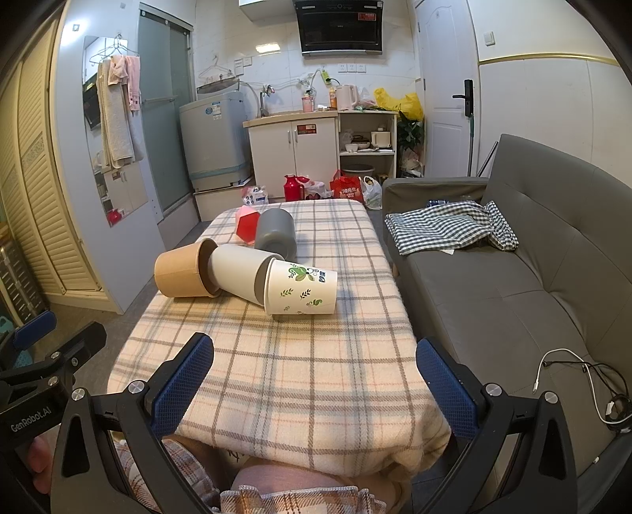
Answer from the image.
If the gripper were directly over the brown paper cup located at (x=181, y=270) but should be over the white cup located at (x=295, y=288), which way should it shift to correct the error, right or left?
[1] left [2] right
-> 2
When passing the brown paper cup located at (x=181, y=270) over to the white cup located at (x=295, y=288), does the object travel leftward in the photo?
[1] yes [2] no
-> 2
